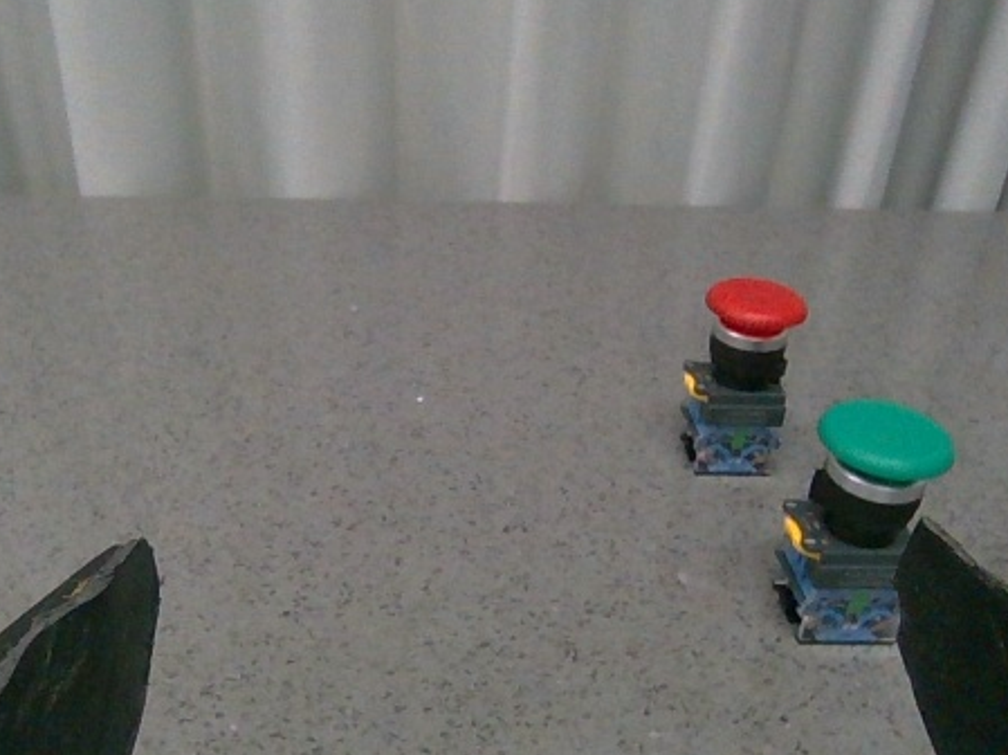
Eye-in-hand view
Input: Report the point-to-point distance between the red-capped button at (753, 304) and the green button at (883, 439). [m]
Output: 0.092
Input: What's the grasp width for the red-capped button at (753, 304)? [m]
Output: 0.036
Input: Give me the range from the camera to the green button at (883, 439). [m]
Output: 0.261
Input: Need depth of the red-capped button at (753, 304) from the camera. [m]
Output: 0.341
